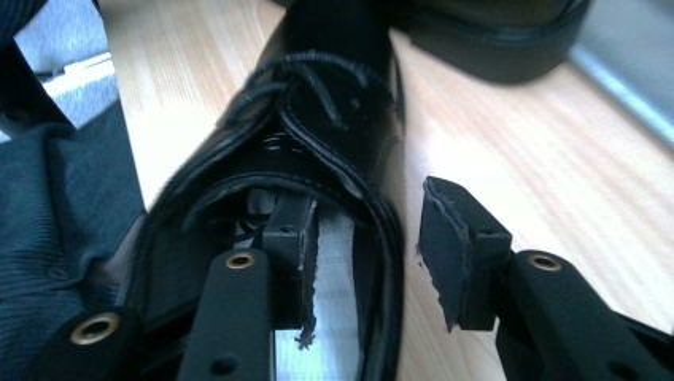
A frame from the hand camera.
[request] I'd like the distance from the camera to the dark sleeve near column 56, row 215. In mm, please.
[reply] 230 mm
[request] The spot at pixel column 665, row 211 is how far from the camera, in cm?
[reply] 17.5 cm
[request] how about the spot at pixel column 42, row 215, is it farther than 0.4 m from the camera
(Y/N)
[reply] N
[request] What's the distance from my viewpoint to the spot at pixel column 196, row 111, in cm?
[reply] 23.3 cm
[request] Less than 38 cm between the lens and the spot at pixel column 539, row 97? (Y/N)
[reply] Y
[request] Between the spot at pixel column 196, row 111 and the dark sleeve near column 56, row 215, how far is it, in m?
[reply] 0.117 m
